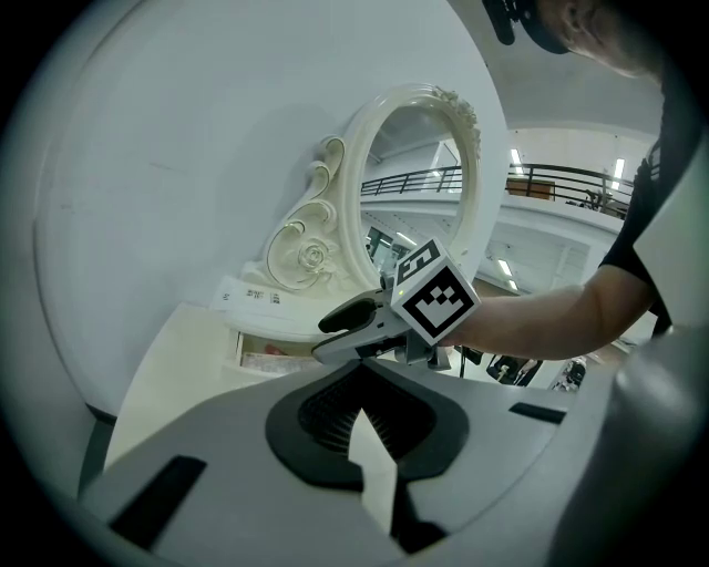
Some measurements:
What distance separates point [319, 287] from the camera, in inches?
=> Estimated at 14.4 inches.
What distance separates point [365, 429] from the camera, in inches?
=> Estimated at 8.1 inches.
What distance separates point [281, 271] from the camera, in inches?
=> Estimated at 12.2 inches.
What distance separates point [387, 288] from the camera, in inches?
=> Estimated at 8.1 inches.
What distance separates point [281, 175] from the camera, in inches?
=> Estimated at 10.9 inches.
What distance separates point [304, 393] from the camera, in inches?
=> Estimated at 2.5 inches.
